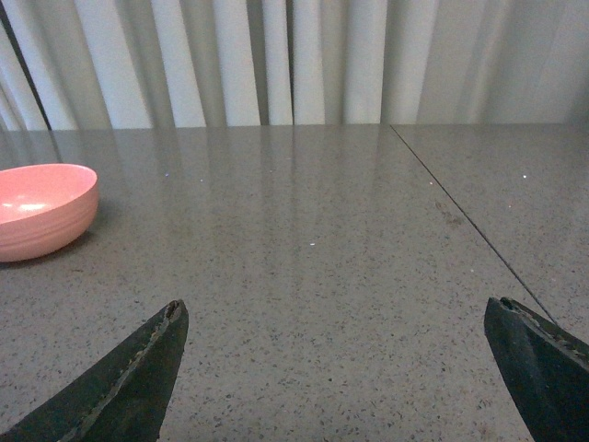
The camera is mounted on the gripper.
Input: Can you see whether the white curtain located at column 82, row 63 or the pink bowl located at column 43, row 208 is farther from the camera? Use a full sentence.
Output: Between the white curtain located at column 82, row 63 and the pink bowl located at column 43, row 208, the object deeper in the scene is the white curtain.
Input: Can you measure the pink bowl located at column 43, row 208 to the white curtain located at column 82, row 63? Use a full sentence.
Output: The distance separating the pink bowl located at column 43, row 208 and the white curtain located at column 82, row 63 is roughly 416 millimetres.
